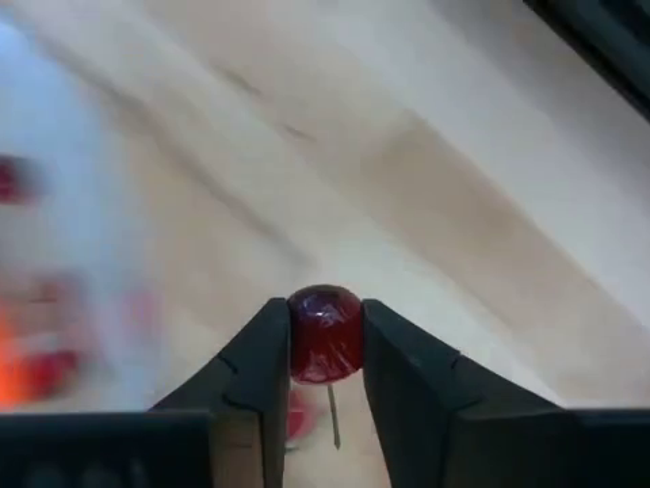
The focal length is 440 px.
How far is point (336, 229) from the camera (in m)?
0.185
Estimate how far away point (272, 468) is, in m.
0.072
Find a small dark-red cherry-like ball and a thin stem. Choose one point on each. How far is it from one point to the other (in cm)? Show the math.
Small dark-red cherry-like ball: pixel (324, 332), depth ≈ 9.5 cm
Thin stem: pixel (333, 411), depth ≈ 20.4 cm
Difference across the image ≈ 5.9 cm
Depth difference = 20.4 − 9.5 = 10.9 cm
Total distance = √(difference across the image² + depth difference²) = √(5.9² + 10.9²) = 12.4 cm
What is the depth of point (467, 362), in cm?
7.3
